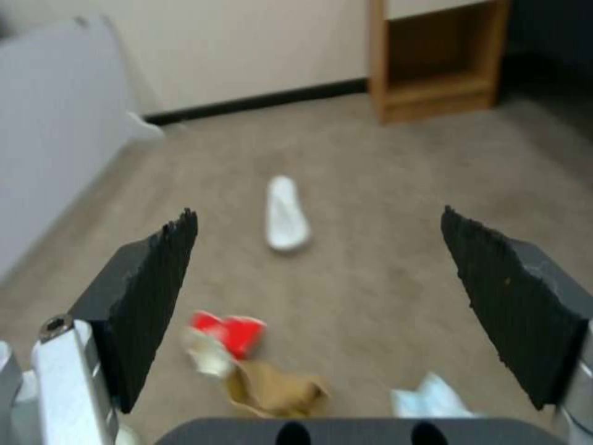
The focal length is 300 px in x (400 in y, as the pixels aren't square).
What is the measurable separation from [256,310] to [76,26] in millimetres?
1146

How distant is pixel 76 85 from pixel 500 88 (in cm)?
164.1

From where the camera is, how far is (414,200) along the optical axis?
2.682 ft

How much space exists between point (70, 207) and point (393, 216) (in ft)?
3.557

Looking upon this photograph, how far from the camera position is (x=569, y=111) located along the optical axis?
3.277ft

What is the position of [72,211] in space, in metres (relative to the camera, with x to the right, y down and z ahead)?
(-0.798, -0.030, 1.064)

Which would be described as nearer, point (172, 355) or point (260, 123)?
point (172, 355)

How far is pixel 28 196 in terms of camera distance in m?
0.916

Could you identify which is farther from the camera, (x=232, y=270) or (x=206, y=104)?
(x=206, y=104)

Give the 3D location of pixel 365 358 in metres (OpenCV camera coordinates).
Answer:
(0.124, 0.183, 0.542)

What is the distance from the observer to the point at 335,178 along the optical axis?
3.128 feet

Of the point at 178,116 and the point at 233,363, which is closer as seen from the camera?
the point at 233,363

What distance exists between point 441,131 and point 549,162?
1.023 feet

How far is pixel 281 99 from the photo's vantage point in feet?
4.732

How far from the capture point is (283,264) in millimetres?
732

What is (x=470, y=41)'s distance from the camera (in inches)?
45.98

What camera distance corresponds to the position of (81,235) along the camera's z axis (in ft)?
3.114

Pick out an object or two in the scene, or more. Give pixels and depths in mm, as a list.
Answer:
- carton (232, 334): 576 mm
